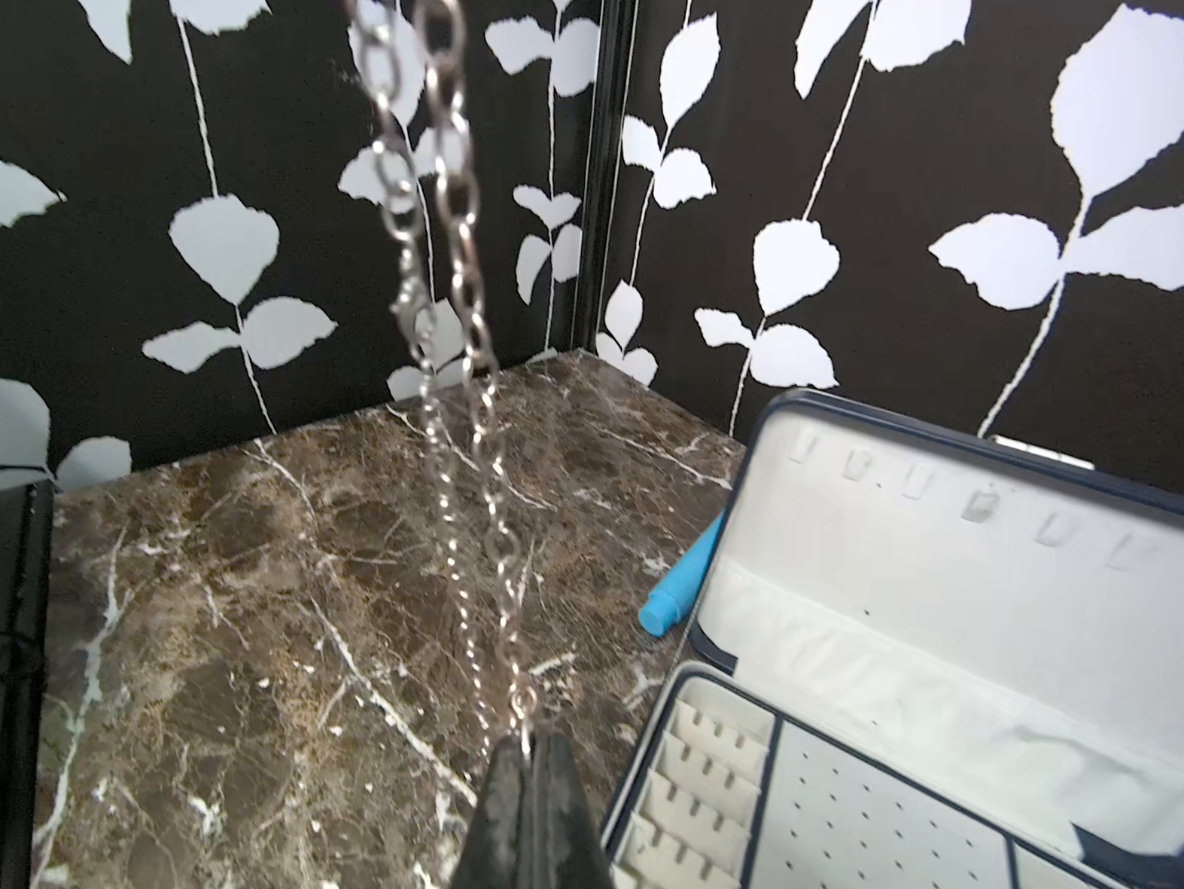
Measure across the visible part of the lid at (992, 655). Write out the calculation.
Physical size ≈ 15.9 cm
Edges: (951, 796), (1050, 460)
Size in the image = sqrt((1050 - 951)^2 + (796 - 460)^2) = 350 px
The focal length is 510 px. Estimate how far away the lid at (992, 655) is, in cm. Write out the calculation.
Depth = focal length * physical size / size in the image = 510 * 15.9 / 350 = 23.2 cm
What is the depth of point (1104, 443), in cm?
39.1
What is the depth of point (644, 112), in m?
0.660
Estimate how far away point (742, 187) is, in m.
0.578
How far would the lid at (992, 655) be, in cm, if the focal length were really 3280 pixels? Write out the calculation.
Depth = focal length * physical size / size in the image = 3280 * 15.9 / 350 = 149.0 cm
